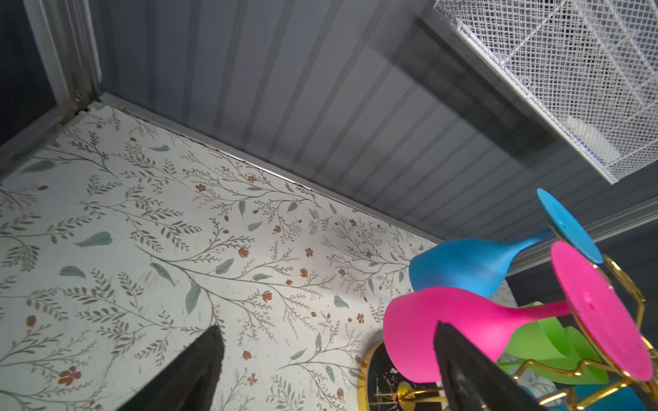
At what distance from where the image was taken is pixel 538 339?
1.243 feet

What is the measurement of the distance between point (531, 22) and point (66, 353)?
0.54 m

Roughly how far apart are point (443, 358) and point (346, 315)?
1.091 feet

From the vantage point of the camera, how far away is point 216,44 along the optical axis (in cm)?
35.6

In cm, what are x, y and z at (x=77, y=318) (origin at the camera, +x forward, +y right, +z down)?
(23.7, -25.9, 10.9)

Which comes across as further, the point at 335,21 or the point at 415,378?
the point at 335,21

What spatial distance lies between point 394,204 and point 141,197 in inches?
20.95

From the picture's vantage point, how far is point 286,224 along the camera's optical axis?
431 millimetres

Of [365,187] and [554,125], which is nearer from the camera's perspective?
[554,125]

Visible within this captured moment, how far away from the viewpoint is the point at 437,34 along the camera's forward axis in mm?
340

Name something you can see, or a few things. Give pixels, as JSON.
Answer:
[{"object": "pink glass", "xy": [420, 327]}]

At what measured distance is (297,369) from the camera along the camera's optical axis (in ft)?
1.03

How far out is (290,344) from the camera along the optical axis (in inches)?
12.87

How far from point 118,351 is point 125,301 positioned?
47 mm

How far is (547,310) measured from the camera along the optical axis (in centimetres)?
16.1

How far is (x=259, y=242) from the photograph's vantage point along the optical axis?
38.5 cm

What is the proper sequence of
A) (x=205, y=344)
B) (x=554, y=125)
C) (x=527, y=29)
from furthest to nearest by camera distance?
(x=554, y=125), (x=527, y=29), (x=205, y=344)

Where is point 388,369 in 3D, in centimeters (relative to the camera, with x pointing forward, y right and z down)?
(36.1, 9.3, 24.1)
